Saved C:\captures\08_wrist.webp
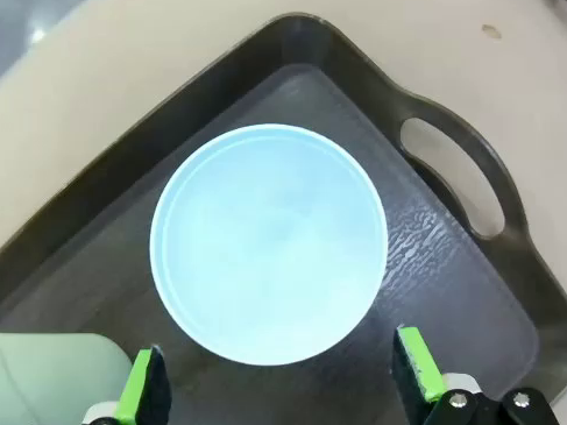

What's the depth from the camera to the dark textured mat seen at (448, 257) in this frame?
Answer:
approximately 231 millimetres
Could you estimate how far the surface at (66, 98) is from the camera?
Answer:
approximately 279 millimetres
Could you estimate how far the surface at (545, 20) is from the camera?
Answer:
approximately 247 millimetres
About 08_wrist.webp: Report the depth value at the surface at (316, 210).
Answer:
approximately 192 millimetres
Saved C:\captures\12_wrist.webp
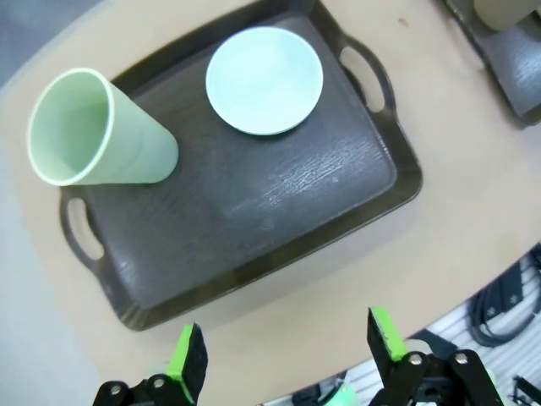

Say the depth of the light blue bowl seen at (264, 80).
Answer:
approximately 270 millimetres
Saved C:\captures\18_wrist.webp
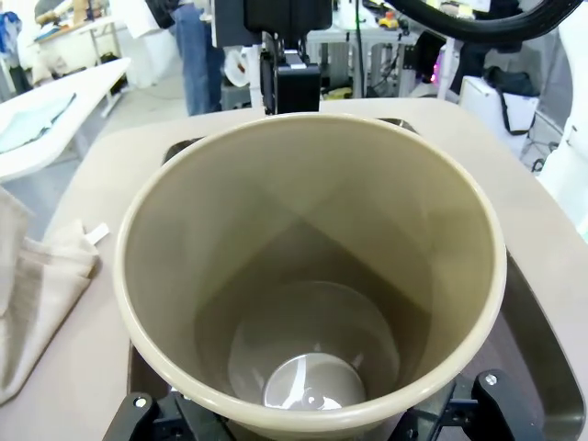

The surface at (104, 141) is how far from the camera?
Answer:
approximately 434 millimetres
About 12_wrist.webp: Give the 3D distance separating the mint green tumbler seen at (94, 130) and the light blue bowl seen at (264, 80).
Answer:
approximately 169 millimetres
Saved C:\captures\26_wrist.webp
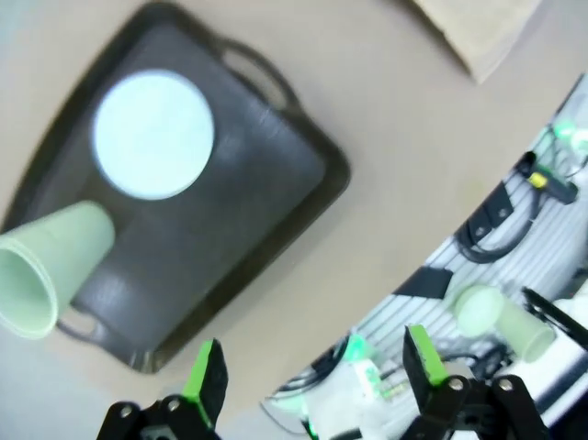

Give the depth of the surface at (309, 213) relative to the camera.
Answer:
approximately 350 millimetres
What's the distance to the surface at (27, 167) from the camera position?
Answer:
approximately 289 millimetres
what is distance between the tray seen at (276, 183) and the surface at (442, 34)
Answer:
approximately 262 millimetres
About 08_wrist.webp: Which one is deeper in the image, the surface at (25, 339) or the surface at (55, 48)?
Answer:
the surface at (55, 48)
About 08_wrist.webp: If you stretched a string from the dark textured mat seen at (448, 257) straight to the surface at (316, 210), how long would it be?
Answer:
approximately 93 millimetres
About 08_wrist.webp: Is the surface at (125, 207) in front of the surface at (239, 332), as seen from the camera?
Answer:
no
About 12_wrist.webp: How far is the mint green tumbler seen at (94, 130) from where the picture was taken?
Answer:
approximately 253 millimetres
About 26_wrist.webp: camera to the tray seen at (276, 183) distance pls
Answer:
approximately 350 millimetres
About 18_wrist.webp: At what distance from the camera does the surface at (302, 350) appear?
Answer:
approximately 156 millimetres
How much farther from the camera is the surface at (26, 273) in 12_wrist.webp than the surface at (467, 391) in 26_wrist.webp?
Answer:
277 millimetres
